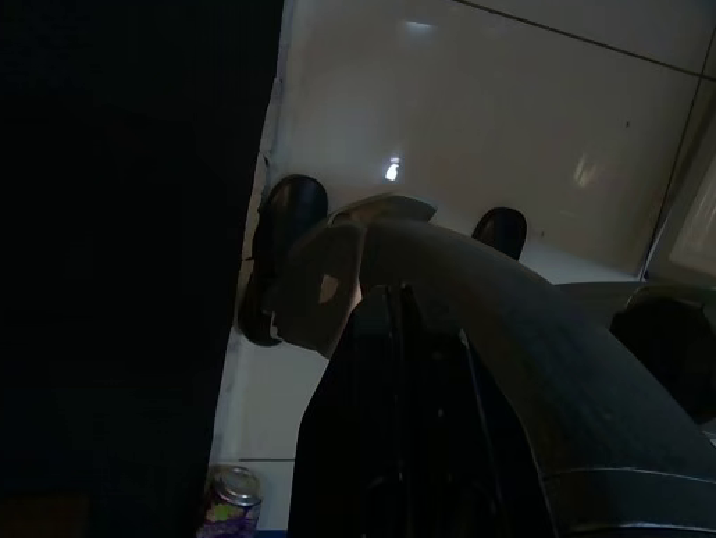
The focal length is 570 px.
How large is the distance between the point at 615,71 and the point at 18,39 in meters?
0.61

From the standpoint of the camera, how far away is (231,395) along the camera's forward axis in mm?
627

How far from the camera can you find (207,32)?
52.7cm

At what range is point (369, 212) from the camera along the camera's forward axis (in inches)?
12.05

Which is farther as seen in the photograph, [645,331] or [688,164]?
[688,164]

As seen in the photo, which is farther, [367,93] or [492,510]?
[367,93]

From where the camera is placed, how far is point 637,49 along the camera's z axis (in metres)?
0.64

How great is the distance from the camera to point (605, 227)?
0.71 m

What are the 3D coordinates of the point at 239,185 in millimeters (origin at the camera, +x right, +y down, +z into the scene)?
(-119, -85, 576)

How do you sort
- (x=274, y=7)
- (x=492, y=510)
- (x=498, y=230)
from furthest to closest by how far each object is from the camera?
(x=498, y=230)
(x=274, y=7)
(x=492, y=510)

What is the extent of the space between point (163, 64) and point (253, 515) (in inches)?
19.16

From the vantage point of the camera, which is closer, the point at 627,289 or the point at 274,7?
the point at 627,289

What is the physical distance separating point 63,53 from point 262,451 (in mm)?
451

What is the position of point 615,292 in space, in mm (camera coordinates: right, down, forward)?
(176, 16, 384)

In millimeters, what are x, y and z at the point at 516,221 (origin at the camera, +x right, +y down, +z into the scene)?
(186, -56, 661)

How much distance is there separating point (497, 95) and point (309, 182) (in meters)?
0.23

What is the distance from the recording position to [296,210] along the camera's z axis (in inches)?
23.07

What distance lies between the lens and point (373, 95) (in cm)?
59.3

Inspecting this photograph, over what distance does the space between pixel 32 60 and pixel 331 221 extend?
34.6cm

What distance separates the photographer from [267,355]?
2.077 feet

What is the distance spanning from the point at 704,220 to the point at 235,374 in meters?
0.57

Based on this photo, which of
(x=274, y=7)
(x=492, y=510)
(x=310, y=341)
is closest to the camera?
(x=492, y=510)

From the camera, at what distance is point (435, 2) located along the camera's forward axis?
0.58 m
